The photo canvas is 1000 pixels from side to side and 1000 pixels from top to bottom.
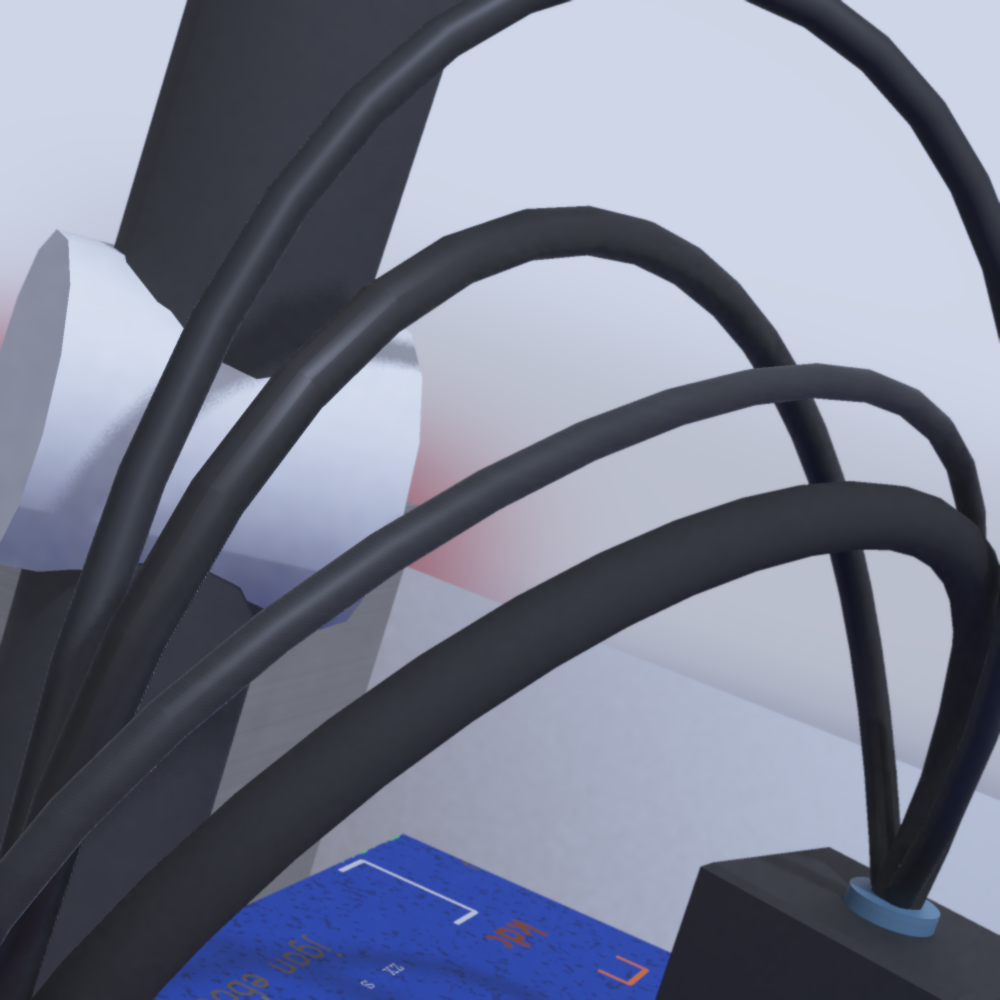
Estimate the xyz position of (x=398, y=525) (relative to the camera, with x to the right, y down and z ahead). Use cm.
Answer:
(-1.4, 0.4, 28.7)

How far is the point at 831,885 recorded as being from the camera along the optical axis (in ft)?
1.80

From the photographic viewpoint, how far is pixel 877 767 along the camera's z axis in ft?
1.80

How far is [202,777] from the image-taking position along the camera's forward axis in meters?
0.47

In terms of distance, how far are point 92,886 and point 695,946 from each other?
16.4 centimetres

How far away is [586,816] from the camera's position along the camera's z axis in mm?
3496

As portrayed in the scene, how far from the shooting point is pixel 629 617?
348 millimetres

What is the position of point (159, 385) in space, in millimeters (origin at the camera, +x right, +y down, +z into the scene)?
(-56, -19, 341)

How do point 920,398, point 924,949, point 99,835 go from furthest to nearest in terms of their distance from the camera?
point 924,949
point 99,835
point 920,398

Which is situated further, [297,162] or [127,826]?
[127,826]

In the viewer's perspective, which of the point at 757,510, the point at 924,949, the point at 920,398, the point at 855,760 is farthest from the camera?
the point at 855,760

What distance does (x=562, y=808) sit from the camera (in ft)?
11.48

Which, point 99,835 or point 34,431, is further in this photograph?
point 99,835

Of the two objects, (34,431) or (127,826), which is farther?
(127,826)

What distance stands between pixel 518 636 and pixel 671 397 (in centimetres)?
4.5

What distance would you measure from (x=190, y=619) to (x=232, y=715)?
0.102ft

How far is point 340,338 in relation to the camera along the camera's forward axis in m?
0.30

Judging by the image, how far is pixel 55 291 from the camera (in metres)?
0.44

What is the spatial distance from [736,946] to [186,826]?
14.9 centimetres

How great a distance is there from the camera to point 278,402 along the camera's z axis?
0.971 ft

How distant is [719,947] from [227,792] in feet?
4.64

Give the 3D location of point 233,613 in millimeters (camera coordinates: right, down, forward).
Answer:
(-58, 25, 454)

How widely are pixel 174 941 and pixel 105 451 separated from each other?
0.14 m
